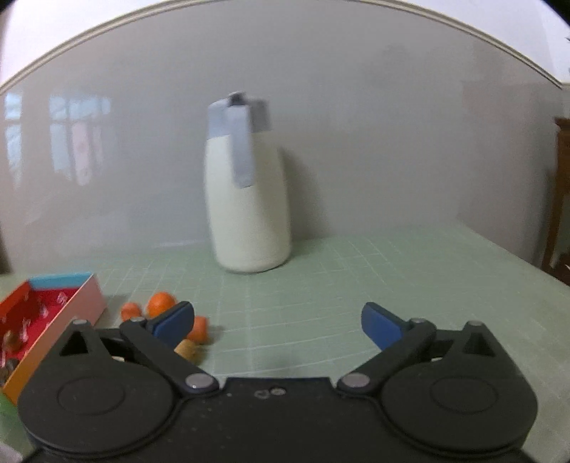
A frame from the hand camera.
distant one of the green grid-patterned table seen at [356, 278], the surface at [296, 199]: the surface at [296, 199]
the grey lid seen at [218, 121] distance to camera: 13.4 inches
the surface at [418, 281] distance from viewpoint: 13.1 inches
